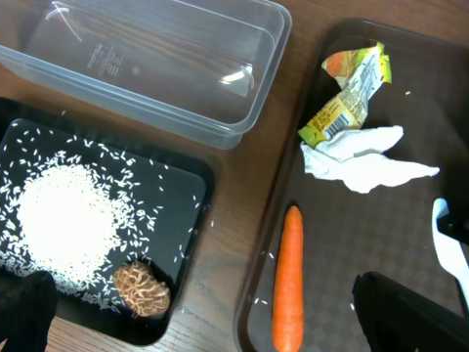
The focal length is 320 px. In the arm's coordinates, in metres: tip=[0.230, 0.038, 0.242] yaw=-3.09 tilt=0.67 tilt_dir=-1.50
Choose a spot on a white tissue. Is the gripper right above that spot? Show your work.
White tissue: pixel (347, 159)
Where the gripper would land: (209, 257)
Offset right in the picture ~ 0.142 m
Offset up in the picture ~ 0.100 m
Picture right, in the arm's axes = (cos(yaw), sin(yaw)) = (cos(-3.09), sin(-3.09)) = (-0.999, -0.052)
Picture up, in the arm's axes = (-sin(yaw), cos(yaw)) = (0.052, -0.999)
Move = offset right * picture right + offset up * picture up = 0.142 * (-0.999, -0.052) + 0.100 * (0.052, -0.999) = (-0.137, -0.107) m
New position = tip + move = (0.230, 0.038) + (-0.137, -0.107) = (0.093, -0.069) m
Length of the move = sqrt((-0.137)**2 + (-0.107)**2) = 0.174 m
Lined up (within 0.02 m)? 0.174 >= 0.02, so no
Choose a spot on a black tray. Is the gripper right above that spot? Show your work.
Black tray: pixel (2, 111)
Where the gripper would land: (209, 257)
Offset right in the picture ~ -0.239 m
Offset up in the picture ~ 0.161 m
Picture right, in the arm's axes = (cos(yaw), sin(yaw)) = (cos(-3.09), sin(-3.09)) = (-0.999, -0.052)
Picture up, in the arm's axes = (-sin(yaw), cos(yaw)) = (0.052, -0.999)
Move = offset right * picture right + offset up * picture up = -0.239 * (-0.999, -0.052) + 0.161 * (0.052, -0.999) = (0.247, -0.148) m
New position = tip + move = (0.230, 0.038) + (0.247, -0.148) = (0.477, -0.110) m
Length of the move = sqrt(0.247**2 + (-0.148)**2) = 0.288 m
Lined up (within 0.02 m)? 0.288 >= 0.02, so no
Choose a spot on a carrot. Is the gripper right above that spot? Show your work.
Carrot: pixel (288, 318)
Where the gripper would land: (209, 257)
Offset right in the picture ~ 0.076 m
Offset up in the picture ~ -0.055 m
Picture right, in the arm's axes = (cos(yaw), sin(yaw)) = (cos(-3.09), sin(-3.09)) = (-0.999, -0.052)
Picture up, in the arm's axes = (-sin(yaw), cos(yaw)) = (0.052, -0.999)
Move = offset right * picture right + offset up * picture up = 0.076 * (-0.999, -0.052) + (-0.055) * (0.052, -0.999) = (-0.079, 0.051) m
New position = tip + move = (0.230, 0.038) + (-0.079, 0.051) = (0.151, 0.089) m
Length of the move = sqrt((-0.079)**2 + 0.051**2) = 0.094 m
Lined up (within 0.02 m)? 0.094 >= 0.02, so no
